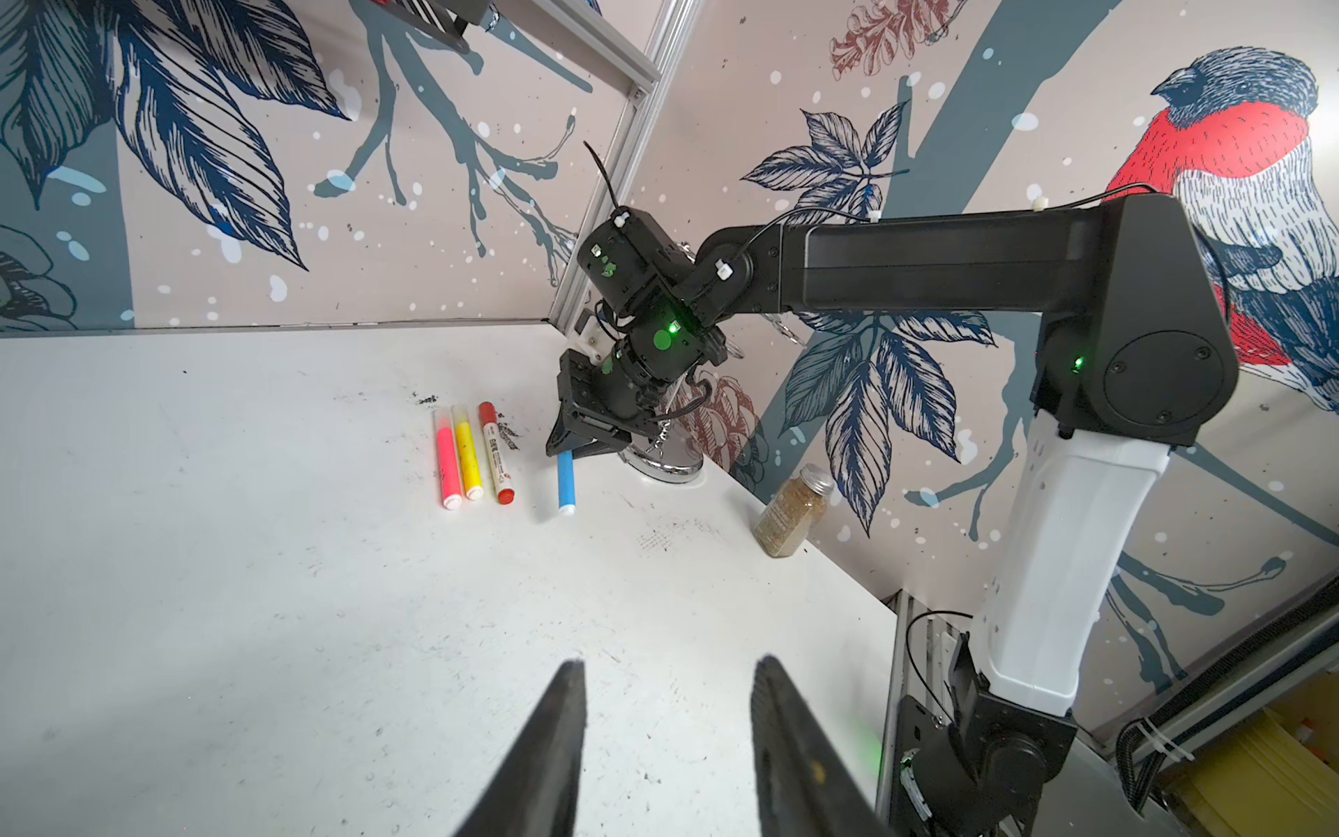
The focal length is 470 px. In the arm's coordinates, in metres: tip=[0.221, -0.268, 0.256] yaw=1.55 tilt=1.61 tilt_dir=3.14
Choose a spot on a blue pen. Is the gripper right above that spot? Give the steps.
Blue pen: pixel (565, 457)
Spot straight below the gripper: below the picture
Error right in the picture: about -0.027 m
Error up in the picture: about 0.343 m
Picture right, in the arm's axes = (cos(yaw), sin(yaw)) = (cos(1.55), sin(1.55)) = (0.021, 1.000)
Picture up, in the arm's axes = (-sin(yaw), cos(yaw)) = (-1.000, 0.021)
Move = error right * picture right + error up * picture up = -0.027 * (0.021, 1.000) + 0.343 * (-1.000, 0.021) = (-0.344, -0.020) m
Goal = tip + move = (0.221, -0.268) + (-0.344, -0.020) = (-0.123, -0.288) m
Distance to move = sqrt((-0.344)^2 + (-0.020)^2) = 0.345 m
Lined up (within 0.02 m)? 0.345 >= 0.02, so no
